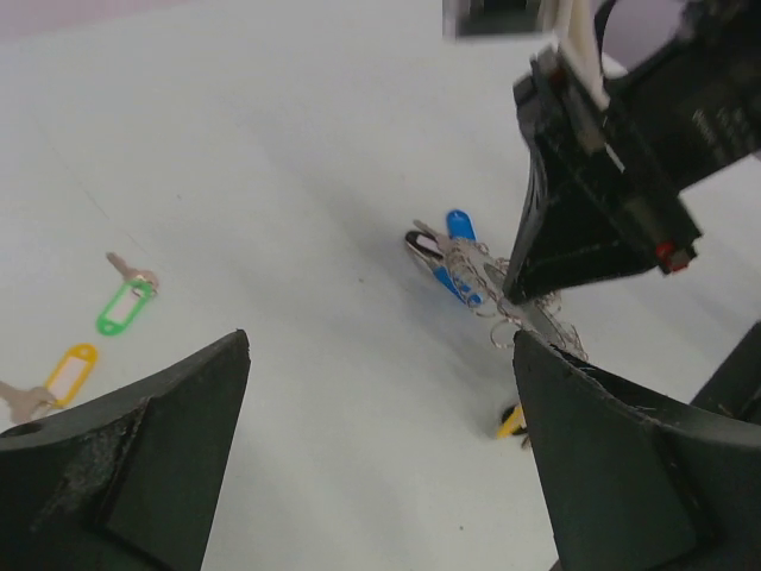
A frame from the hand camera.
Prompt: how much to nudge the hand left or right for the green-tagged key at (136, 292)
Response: left: 19 cm

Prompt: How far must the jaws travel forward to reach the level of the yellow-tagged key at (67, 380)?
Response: 7 cm

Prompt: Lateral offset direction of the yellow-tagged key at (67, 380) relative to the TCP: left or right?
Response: left

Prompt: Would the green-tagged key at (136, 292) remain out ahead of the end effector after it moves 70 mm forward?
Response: yes

